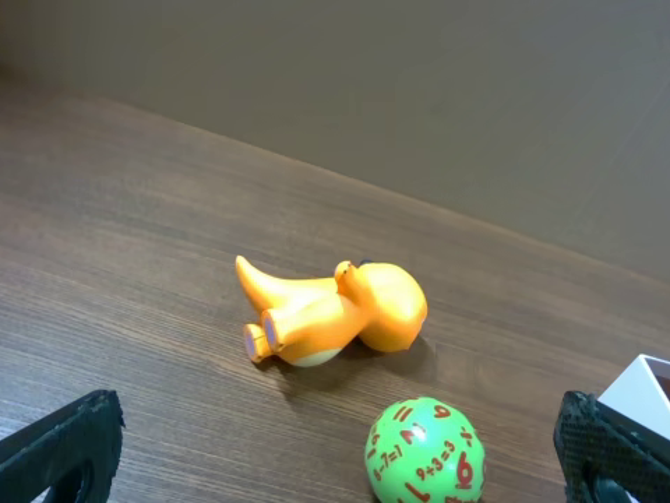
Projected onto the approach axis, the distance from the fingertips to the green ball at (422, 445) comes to 91mm.
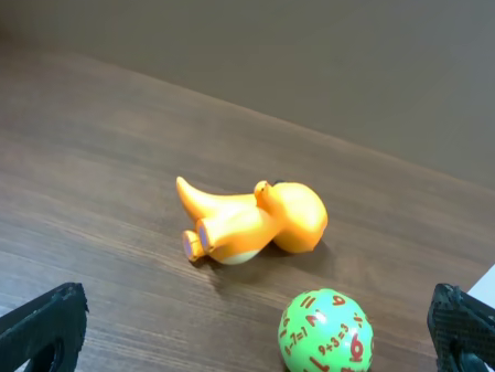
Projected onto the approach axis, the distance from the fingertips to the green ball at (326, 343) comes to 83mm.
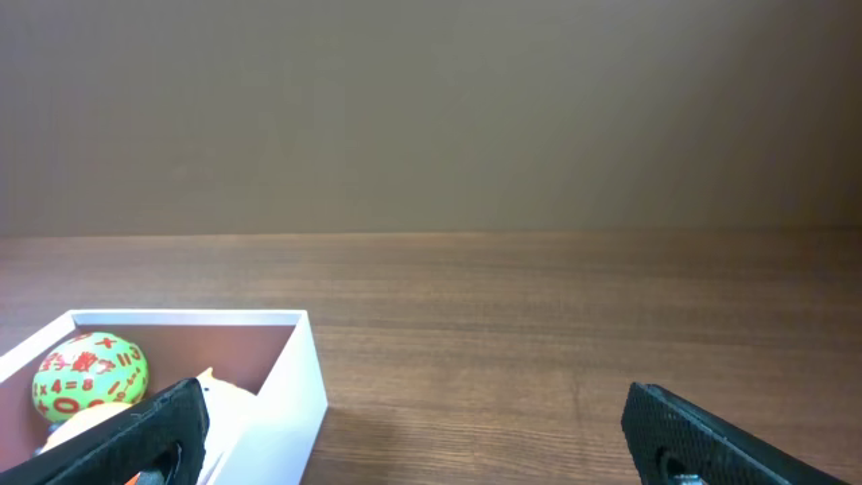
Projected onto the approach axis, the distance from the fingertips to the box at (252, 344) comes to 190mm.
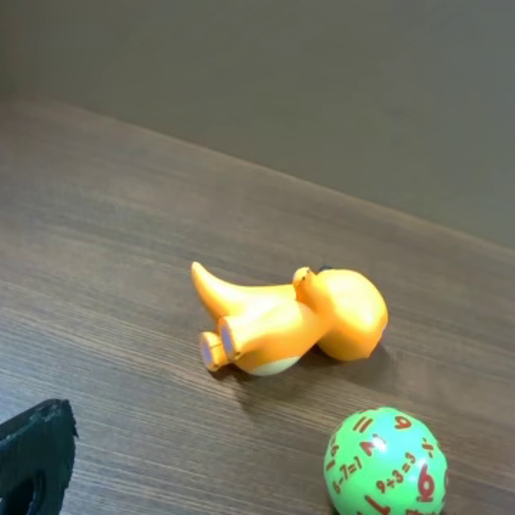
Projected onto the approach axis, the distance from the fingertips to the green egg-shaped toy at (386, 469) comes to 86mm.
